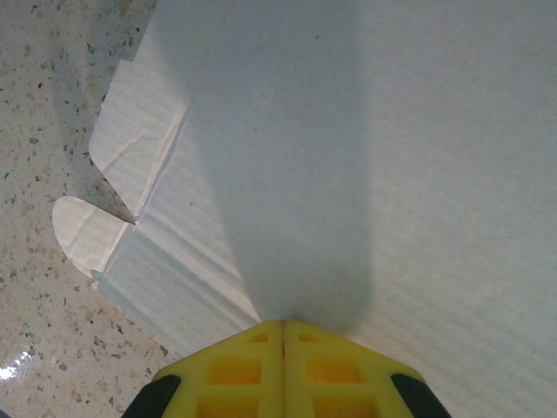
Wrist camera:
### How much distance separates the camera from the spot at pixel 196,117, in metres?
About 0.102m.

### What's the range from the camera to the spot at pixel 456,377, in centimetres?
The depth is 8.1cm.

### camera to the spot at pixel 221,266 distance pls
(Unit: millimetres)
That's 101mm.

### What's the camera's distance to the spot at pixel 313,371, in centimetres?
I'd estimate 7.1cm.

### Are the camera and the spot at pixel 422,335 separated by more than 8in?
no

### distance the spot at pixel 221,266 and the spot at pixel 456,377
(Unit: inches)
I get 2.7in.

